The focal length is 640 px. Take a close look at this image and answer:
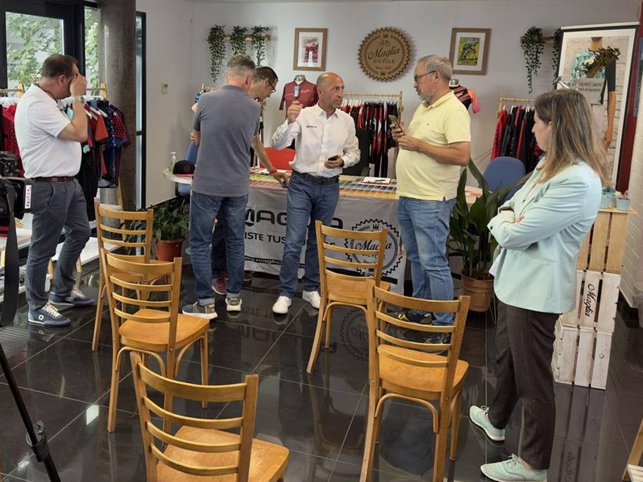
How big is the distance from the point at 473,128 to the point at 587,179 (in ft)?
17.4

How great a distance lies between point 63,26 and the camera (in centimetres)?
617

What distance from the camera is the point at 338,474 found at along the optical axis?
2640 mm

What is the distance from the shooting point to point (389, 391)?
9.02ft

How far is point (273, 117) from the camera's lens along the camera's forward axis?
26.4ft

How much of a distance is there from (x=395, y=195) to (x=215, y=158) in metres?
1.42

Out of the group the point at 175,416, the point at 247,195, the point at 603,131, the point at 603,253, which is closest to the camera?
the point at 175,416

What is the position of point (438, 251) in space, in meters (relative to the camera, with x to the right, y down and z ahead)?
(0.70, 0.06, 3.84)

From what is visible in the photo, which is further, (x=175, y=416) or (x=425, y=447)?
(x=425, y=447)

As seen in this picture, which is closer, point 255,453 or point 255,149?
point 255,453

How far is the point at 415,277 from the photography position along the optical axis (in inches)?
160

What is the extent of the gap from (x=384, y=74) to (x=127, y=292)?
4357mm

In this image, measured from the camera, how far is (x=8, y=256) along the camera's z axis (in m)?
2.03

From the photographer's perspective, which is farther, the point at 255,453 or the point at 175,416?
the point at 255,453

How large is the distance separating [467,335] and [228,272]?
1636 millimetres

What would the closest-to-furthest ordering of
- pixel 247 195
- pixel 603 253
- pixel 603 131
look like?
1. pixel 603 253
2. pixel 247 195
3. pixel 603 131

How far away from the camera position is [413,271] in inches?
161

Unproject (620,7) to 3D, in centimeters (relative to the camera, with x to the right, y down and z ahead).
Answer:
(315, -246, 675)

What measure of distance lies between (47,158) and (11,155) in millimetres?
891

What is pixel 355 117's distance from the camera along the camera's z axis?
7250mm

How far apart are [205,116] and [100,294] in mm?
1242

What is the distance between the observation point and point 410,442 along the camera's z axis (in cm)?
290

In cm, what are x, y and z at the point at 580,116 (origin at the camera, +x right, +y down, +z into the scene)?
(92, -44, 229)
